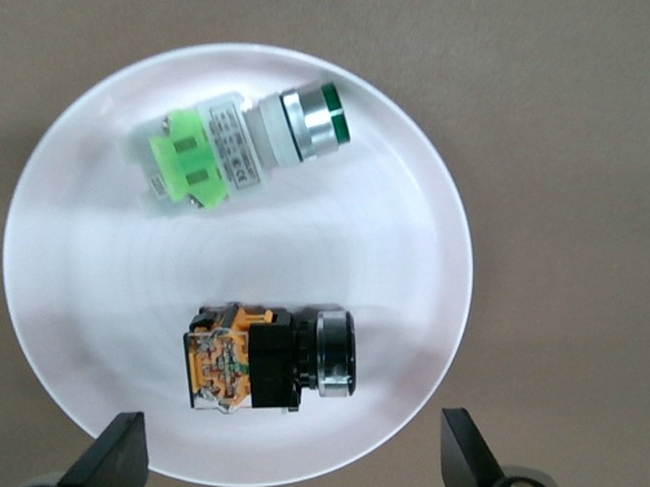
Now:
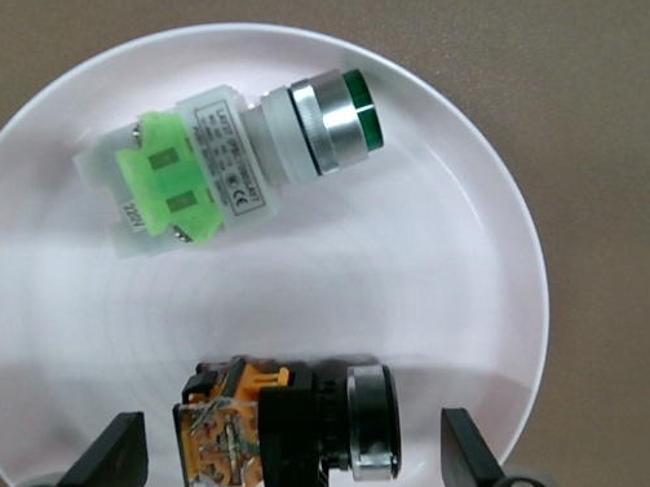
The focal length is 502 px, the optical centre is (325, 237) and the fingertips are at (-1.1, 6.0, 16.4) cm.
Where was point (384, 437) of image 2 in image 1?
[343, 362]
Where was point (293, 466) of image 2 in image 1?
[274, 382]
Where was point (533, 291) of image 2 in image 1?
[462, 260]
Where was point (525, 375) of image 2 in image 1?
[453, 325]
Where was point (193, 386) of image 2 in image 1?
[197, 321]
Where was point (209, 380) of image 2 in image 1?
[211, 317]
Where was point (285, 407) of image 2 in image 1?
[268, 338]
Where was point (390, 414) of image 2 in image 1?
[349, 345]
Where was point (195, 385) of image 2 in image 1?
[200, 320]
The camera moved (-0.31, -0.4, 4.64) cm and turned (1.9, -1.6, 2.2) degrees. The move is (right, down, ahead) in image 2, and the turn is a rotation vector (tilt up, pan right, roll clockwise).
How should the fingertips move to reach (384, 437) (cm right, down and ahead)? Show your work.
Match in image 1: (343, 362)
Lens distortion: small
Corrected for the turn = (343, 362) rotated by (-1.9, 1.6, -2.2) degrees = (362, 379)
Disparity in y = 379 - 437 = -58 px
Pixels from centre = 379 - 237 = 142 px
Depth = (focal length · move down - pixels from centre · move ahead) / disparity = (502 · (-0.4) - 142 · 4.64) / (-58) = (-200.8 - 658.88) / (-58) = -859.68 / (-58) = 14.8 cm
Right of the camera = (x - centre x) · depth / focal length = (384 - 325) · 14.8 / 502 = 1.7 cm
Down from the camera = (y - centre y) · depth / focal length = (437 - 237) · 14.8 / 502 = 5.9 cm
From the fingertips = (right, down, depth) - fingertips = (1.7, 5.9, 14.8) - (-1.1, 6.0, 16.4) = (2.8, -0.1, -1.6) cm
Is that point where the fingertips would close? maybe
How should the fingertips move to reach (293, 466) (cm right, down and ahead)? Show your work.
Match in image 1: (274, 382)
Lens distortion: small
Corrected for the turn = (274, 382) rotated by (-1.9, 1.6, -2.2) degrees = (294, 401)
Disparity in y = 401 - 466 = -65 px
Pixels from centre = 401 - 237 = 164 px
Depth = (focal length · move down - pixels from centre · move ahead) / disparity = (502 · (-0.4) - 164 · 4.64) / (-65) = (-200.8 - 760.96) / (-65) = -961.76 / (-65) = 14.8 cm
Right of the camera = (x - centre x) · depth / focal length = (293 - 325) · 14.8 / 502 = -0.9 cm
Down from the camera = (y - centre y) · depth / focal length = (466 - 237) · 14.8 / 502 = 6.8 cm
From the fingertips = (right, down, depth) - fingertips = (-0.9, 6.8, 14.8) - (-1.1, 6.0, 16.4) = (0.2, 0.8, -1.6) cm
Is that point where the fingertips would close? yes
